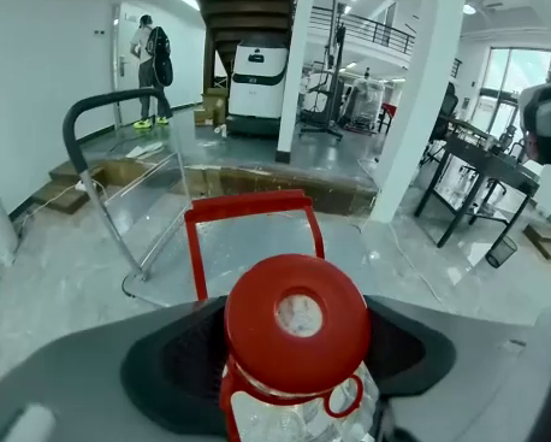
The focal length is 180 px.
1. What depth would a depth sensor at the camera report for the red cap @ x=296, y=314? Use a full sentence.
The estimated depth of the red cap @ x=296, y=314 from the camera is 7.3 centimeters.
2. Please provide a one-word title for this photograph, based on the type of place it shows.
Indoors
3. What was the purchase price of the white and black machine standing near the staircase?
The purchase price of the machine cannot be determined from the photograph.
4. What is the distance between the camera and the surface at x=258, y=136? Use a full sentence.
The image puts the surface at x=258, y=136 at a depth of 192.7 centimeters.
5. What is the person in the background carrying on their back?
The person is carrying a large dark bag on their back.
